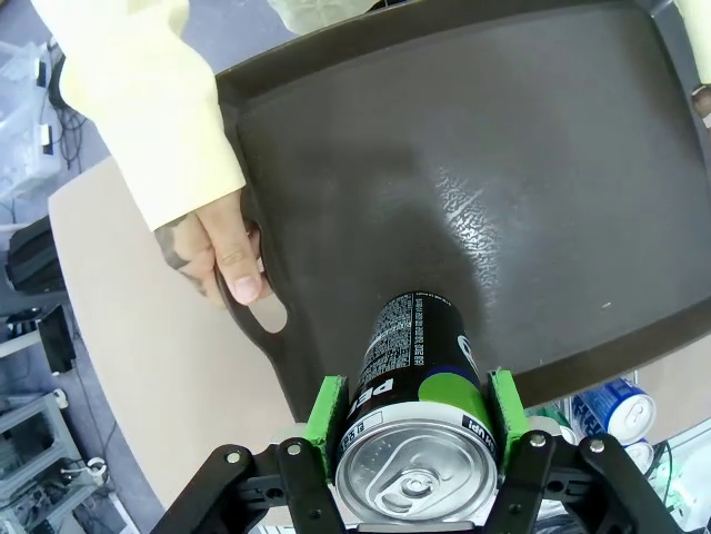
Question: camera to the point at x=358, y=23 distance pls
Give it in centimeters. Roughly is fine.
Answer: about 22 centimeters

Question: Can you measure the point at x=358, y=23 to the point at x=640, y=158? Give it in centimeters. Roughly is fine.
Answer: about 22 centimeters

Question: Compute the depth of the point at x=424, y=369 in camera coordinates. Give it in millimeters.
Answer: about 130 millimeters

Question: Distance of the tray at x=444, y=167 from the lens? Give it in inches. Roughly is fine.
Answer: about 10 inches

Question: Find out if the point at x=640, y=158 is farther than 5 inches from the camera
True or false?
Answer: true

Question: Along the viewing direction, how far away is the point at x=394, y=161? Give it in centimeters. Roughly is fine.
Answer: about 26 centimeters

